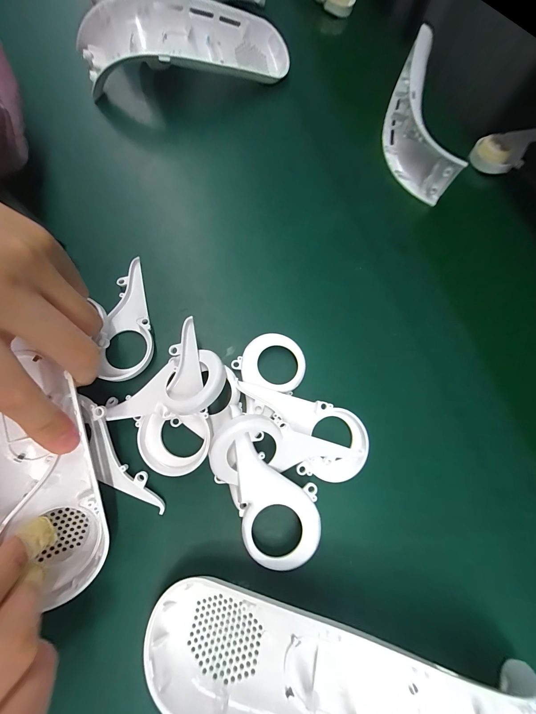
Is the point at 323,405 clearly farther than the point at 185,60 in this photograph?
No

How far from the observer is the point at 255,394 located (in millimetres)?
174

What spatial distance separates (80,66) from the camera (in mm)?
453

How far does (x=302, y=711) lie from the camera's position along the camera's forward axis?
4.79 inches

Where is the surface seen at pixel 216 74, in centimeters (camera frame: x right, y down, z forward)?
(-5.1, -27.5, 26.2)

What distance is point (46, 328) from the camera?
0.126 meters

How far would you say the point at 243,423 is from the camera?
5.85 inches

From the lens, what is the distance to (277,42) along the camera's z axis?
0.954ft

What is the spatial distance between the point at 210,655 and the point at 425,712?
101 mm

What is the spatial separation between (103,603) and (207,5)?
0.471m

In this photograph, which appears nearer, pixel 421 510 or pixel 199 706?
pixel 199 706

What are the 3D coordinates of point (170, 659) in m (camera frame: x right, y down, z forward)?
(-0.050, 0.154, 0.137)

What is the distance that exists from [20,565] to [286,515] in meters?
0.124

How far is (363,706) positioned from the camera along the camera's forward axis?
0.398 feet

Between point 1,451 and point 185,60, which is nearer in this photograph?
point 1,451

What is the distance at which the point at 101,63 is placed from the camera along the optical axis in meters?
0.252

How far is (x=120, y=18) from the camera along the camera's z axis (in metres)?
0.241

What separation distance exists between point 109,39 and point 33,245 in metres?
0.271

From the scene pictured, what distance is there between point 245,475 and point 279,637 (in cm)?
7.8

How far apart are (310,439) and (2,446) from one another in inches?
6.58

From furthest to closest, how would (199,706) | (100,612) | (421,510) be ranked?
1. (421,510)
2. (100,612)
3. (199,706)

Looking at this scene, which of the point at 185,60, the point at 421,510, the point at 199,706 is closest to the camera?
the point at 199,706

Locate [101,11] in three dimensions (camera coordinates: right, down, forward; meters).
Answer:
(-0.146, -0.304, 0.237)
